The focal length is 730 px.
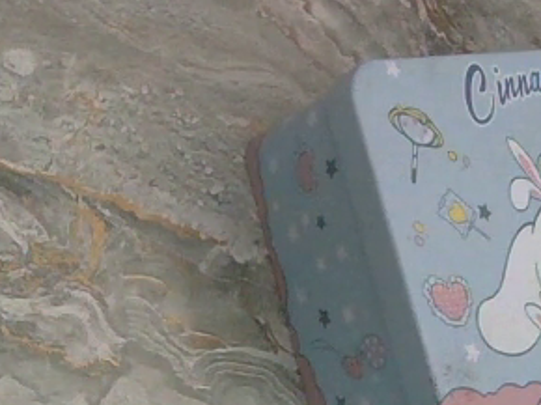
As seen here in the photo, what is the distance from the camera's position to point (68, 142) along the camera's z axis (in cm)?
25.0

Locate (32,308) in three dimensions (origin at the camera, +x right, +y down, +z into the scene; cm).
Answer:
(-7.3, 3.2, 23.4)

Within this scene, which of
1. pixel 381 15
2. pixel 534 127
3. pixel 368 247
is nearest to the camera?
pixel 368 247

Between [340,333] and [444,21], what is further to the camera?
[444,21]

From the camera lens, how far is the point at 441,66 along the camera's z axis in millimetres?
245

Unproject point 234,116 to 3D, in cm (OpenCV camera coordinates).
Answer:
(-1.4, -3.4, 28.6)

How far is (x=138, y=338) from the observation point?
0.249 metres

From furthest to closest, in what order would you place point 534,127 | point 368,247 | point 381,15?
point 381,15 → point 534,127 → point 368,247

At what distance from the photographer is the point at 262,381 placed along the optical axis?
270 mm

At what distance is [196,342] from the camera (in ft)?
0.852

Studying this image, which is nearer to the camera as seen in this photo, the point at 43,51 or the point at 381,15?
the point at 43,51

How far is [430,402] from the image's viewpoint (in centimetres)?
21.5

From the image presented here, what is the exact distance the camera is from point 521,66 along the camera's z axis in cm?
26.9

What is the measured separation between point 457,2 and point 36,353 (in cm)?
26.9

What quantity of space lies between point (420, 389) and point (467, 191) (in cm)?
6.5

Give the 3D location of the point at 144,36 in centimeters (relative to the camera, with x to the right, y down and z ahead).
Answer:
(-4.7, -6.3, 27.3)

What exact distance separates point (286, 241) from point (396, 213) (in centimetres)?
6.1

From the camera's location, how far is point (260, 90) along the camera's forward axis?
0.970 ft

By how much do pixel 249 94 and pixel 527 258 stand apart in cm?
12.3

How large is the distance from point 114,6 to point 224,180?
0.251ft

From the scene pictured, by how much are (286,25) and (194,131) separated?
0.070m

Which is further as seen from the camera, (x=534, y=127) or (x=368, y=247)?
(x=534, y=127)

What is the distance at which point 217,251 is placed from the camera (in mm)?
270
